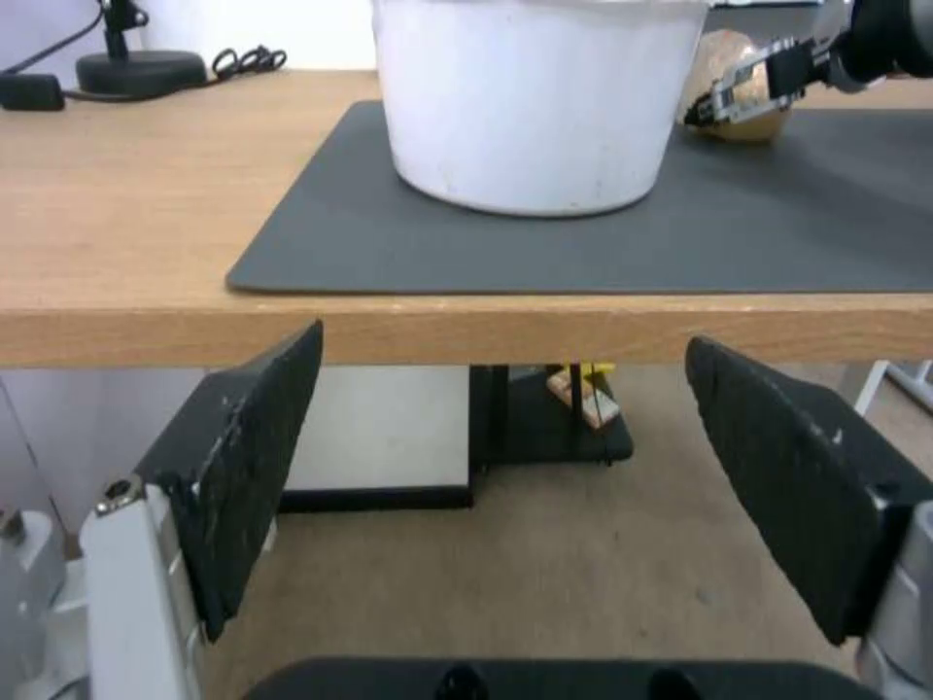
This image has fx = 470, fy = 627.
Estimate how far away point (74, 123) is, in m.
0.471
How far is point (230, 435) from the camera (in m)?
0.088
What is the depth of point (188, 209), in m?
0.318
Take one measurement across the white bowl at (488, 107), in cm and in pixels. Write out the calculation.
Physical span ~ 18.8 cm
Opposite edges: (385, 107), (675, 107)
Span in the image = 675 - 385 = 290 px
